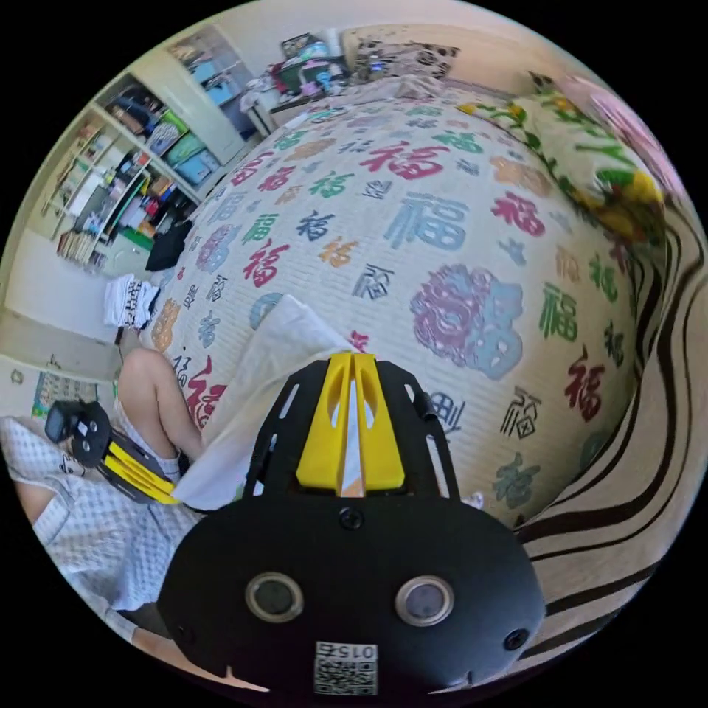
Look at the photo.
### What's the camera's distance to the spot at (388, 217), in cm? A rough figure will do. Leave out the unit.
35

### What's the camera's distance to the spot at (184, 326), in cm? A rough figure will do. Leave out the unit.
48

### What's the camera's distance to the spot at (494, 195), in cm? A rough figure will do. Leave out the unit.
31

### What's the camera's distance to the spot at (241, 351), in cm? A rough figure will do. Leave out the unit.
39

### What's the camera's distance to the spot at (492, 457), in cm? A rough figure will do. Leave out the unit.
25

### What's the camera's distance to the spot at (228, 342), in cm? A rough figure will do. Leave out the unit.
41

